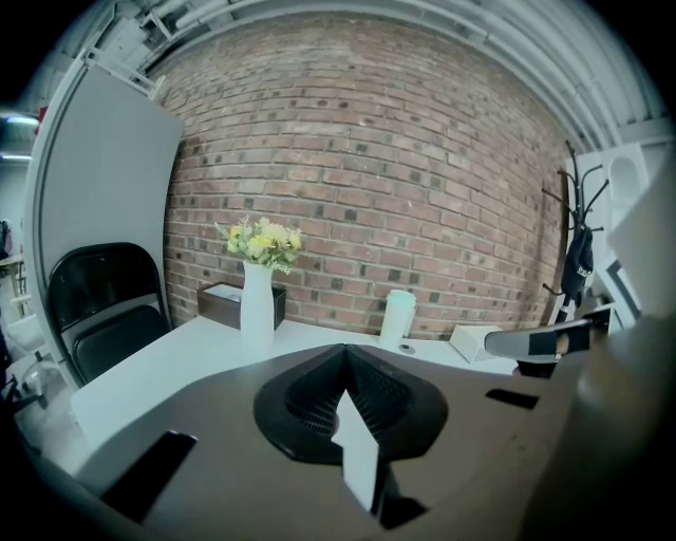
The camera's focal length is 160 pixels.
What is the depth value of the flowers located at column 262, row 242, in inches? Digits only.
13.3
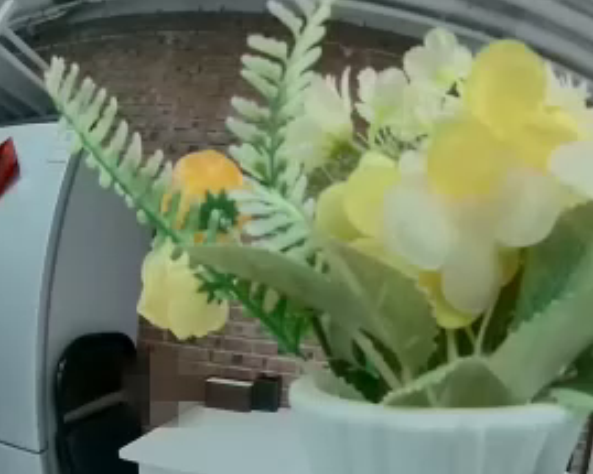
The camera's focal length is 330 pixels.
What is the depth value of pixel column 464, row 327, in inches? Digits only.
2.2
